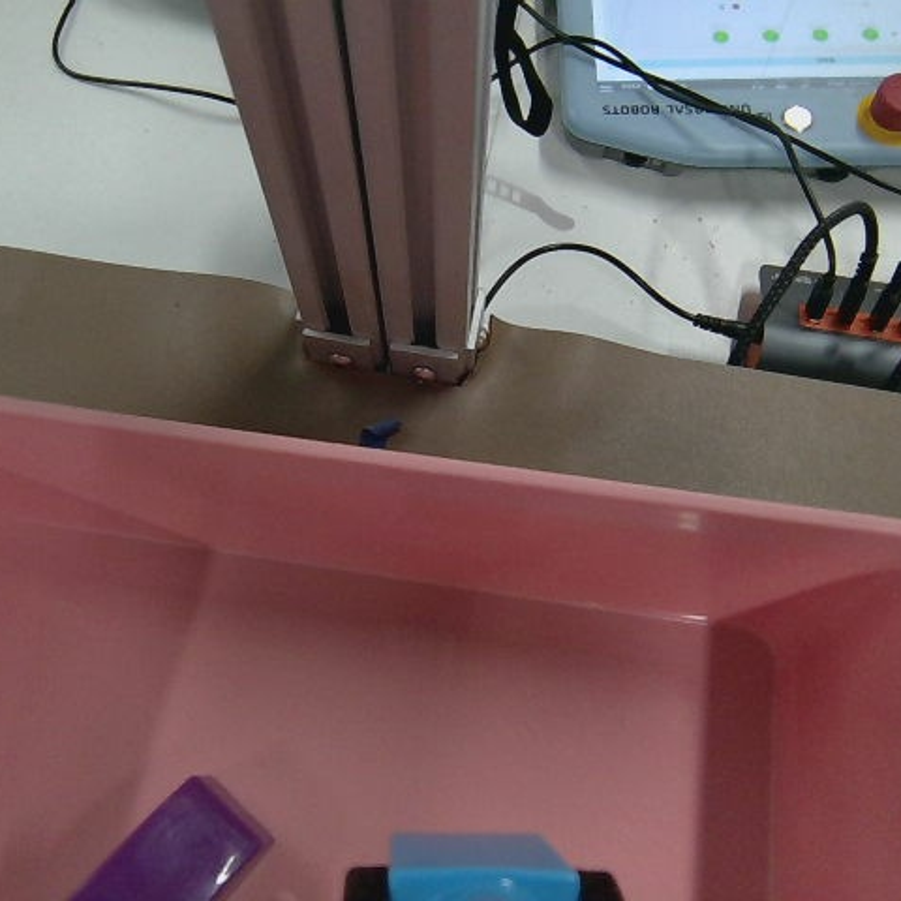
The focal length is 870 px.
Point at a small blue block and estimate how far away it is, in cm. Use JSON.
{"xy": [434, 868], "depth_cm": 14.8}
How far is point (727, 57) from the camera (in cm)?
49.5
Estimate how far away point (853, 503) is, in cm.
31.8
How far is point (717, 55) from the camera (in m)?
0.495
